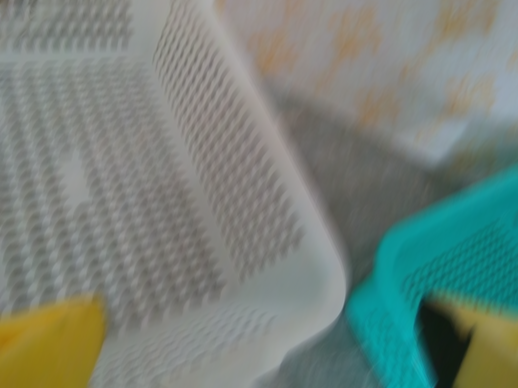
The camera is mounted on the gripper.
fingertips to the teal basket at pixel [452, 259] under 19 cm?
Nope.
